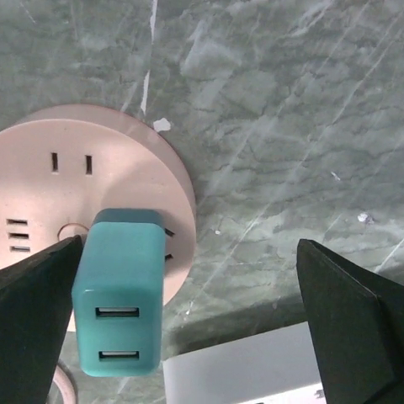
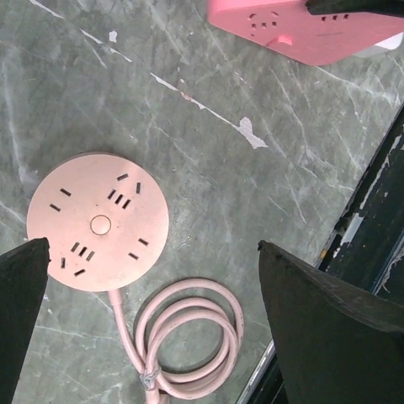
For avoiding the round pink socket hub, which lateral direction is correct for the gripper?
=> right
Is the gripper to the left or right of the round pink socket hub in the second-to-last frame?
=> right
